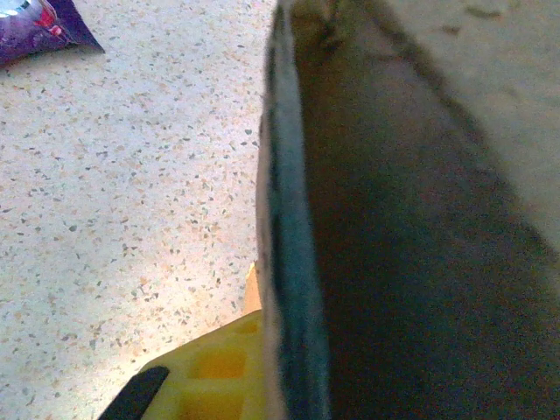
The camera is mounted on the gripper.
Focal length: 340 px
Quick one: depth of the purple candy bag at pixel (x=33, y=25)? I'd say 18.1 cm.
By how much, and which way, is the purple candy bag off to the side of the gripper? About 13.6 cm to the left.
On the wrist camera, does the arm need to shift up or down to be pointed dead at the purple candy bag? Up, in its own frame.
